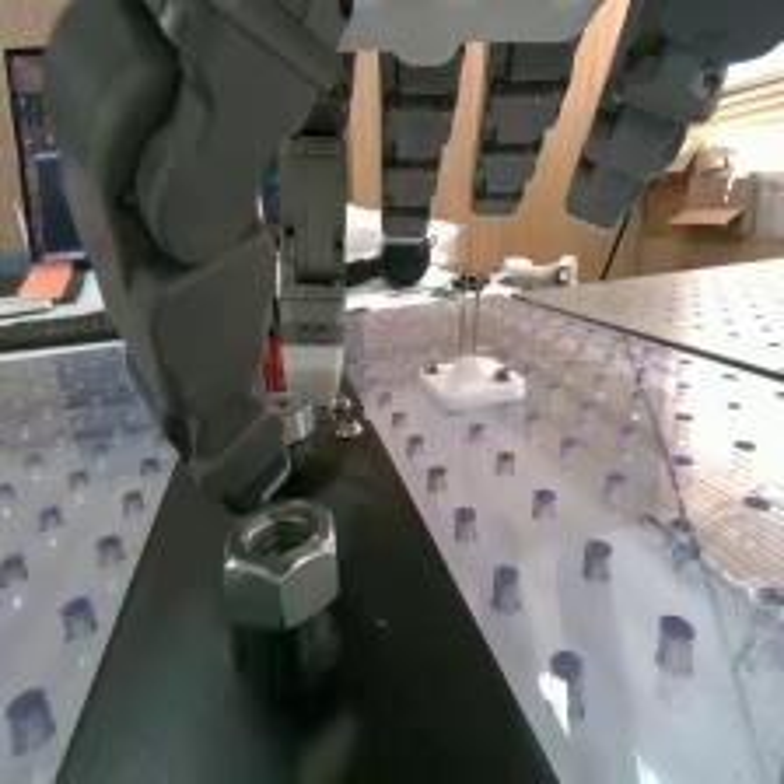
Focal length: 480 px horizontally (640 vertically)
The distance from the camera to the nut located at <281, 561> is 3 in.
